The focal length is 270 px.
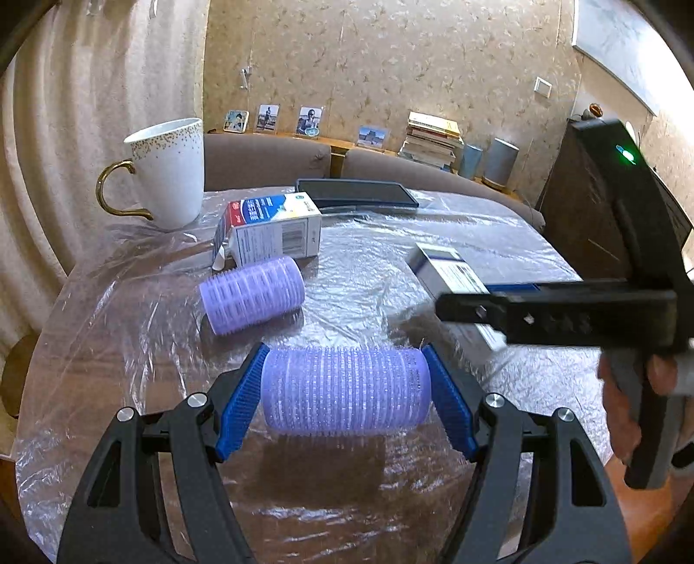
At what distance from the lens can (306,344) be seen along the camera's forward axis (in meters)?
0.176

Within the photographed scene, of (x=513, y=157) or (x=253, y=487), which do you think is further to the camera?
(x=513, y=157)

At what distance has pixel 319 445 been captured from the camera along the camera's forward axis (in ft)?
0.421

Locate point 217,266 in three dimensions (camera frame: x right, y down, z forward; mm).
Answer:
(-111, -15, 215)

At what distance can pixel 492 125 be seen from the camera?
975mm

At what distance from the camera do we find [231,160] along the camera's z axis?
1.127 metres

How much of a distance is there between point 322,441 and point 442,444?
0.241 ft

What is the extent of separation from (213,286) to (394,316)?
0.135m

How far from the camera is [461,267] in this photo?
0.185 m

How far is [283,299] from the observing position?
0.176m

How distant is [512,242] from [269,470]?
15.42 inches

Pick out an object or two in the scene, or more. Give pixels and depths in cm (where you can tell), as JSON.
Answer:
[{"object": "brown sofa", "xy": [269, 156], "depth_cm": 107.7}, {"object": "film-covered table", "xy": [391, 243]}, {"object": "white mug", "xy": [169, 169], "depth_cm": 19.8}, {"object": "purple hair roller", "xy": [345, 393], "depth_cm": 9.7}, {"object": "dark cabinet", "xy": [577, 208]}]

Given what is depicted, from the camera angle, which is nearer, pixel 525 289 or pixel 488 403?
pixel 488 403

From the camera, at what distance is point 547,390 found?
0.162 metres

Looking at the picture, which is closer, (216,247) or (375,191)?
(216,247)

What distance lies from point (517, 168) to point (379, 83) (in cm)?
81.1

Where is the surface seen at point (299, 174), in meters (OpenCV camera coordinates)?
(-0.199, -0.481, 1.096)

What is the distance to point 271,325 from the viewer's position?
0.601 feet
